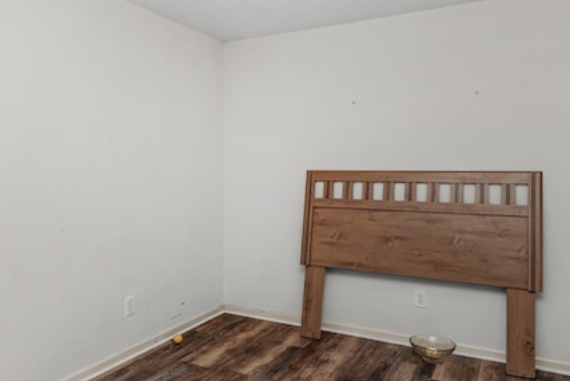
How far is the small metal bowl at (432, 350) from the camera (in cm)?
279.0
